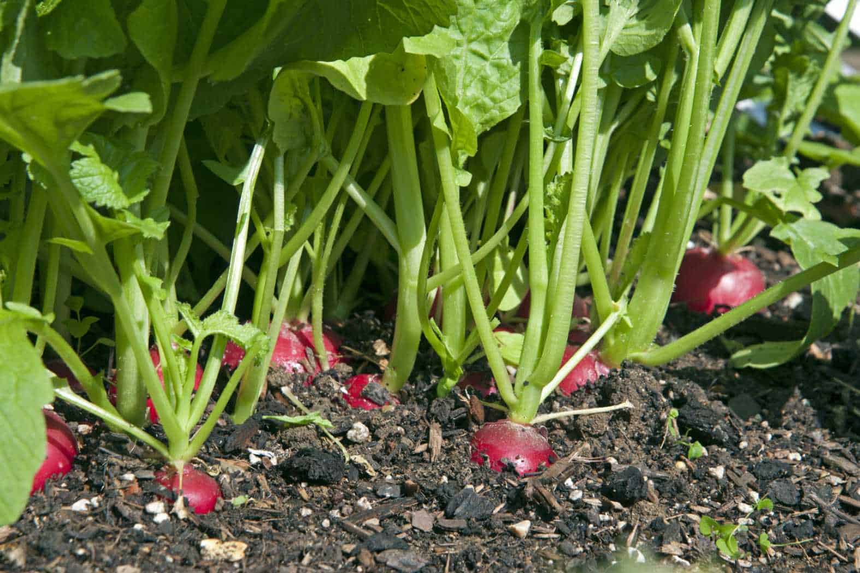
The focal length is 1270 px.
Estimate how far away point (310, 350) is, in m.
0.452
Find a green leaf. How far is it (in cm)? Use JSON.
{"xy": [375, 76], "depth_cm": 38.6}
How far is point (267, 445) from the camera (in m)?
0.407
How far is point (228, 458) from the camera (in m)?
0.398
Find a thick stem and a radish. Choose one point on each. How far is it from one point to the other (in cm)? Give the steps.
Thick stem: at (536, 208), depth: about 39.7 cm
Radish: at (292, 350), depth: about 44.5 cm
Gap across the image: about 9.4 cm
Depth gap = 44.5 - 39.7 = 4.8 cm
Distance = sqrt(gap across the image^2 + depth gap^2) = sqrt(9.4^2 + 4.8^2) = 10.6 cm
